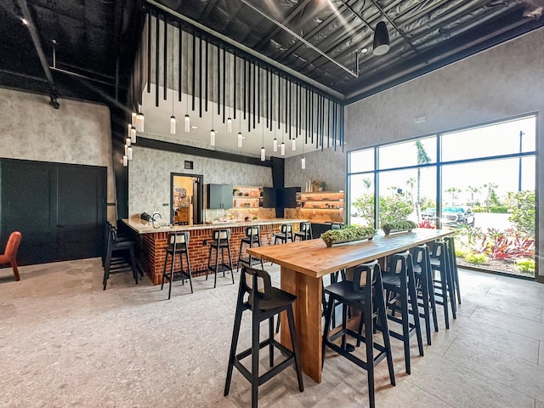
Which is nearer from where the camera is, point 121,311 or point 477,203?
point 121,311

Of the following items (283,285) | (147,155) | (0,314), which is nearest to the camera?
(283,285)

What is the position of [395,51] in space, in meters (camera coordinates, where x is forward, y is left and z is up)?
(5.07, -2.74, 3.38)

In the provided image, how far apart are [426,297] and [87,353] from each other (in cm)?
353

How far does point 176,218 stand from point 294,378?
7.69 meters

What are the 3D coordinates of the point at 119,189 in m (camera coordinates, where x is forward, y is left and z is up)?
(6.15, 4.10, 0.38)

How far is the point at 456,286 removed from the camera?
341 cm

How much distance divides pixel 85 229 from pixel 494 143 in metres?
9.67

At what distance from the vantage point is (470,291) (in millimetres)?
3746

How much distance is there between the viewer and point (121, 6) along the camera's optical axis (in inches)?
142

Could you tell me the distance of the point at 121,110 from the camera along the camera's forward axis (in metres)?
6.20

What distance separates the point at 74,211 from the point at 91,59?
358 cm

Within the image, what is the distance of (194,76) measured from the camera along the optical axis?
4.02 metres

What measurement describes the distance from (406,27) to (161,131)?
5948 mm

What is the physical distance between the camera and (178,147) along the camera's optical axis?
22.8 feet

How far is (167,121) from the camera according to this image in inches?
207

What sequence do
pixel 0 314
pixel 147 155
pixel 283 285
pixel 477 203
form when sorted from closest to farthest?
pixel 283 285 → pixel 0 314 → pixel 477 203 → pixel 147 155

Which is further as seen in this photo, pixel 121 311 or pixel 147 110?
pixel 147 110

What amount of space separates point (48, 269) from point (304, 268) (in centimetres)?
622

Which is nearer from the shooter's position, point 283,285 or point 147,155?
point 283,285

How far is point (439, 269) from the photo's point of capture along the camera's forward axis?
3.02 m

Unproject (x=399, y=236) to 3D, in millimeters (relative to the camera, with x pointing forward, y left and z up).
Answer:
(3344, -1867, -478)

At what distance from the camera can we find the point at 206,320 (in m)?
2.84
